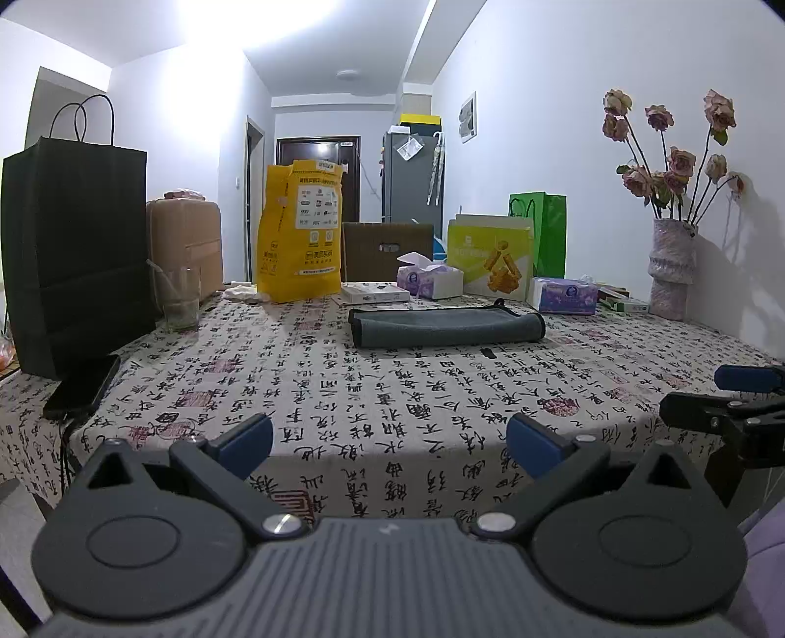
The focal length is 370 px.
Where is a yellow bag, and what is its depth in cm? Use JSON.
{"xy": [302, 243], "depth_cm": 74.5}
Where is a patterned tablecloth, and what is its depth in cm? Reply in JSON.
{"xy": [393, 393], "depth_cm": 37.3}
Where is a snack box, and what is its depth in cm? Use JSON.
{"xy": [491, 263], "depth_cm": 83.7}
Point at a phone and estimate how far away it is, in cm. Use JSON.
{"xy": [84, 385], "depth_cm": 31.3}
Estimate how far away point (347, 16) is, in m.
2.25
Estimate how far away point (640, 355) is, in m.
0.47
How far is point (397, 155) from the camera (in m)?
3.21
